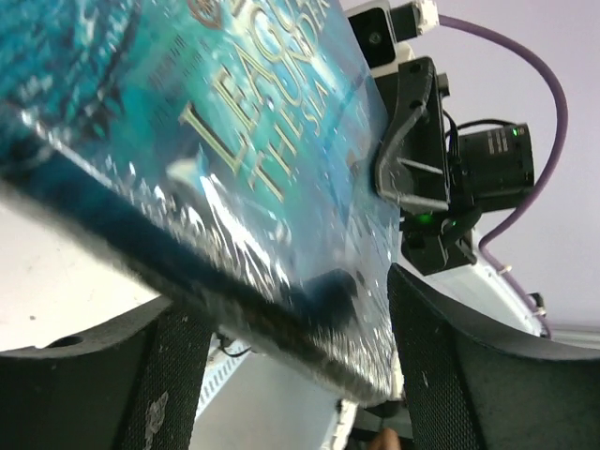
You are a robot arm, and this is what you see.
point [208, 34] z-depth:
9.9 cm
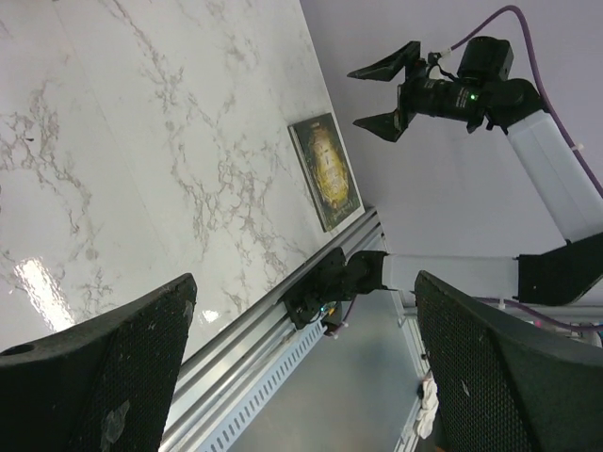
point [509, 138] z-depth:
50.4 cm
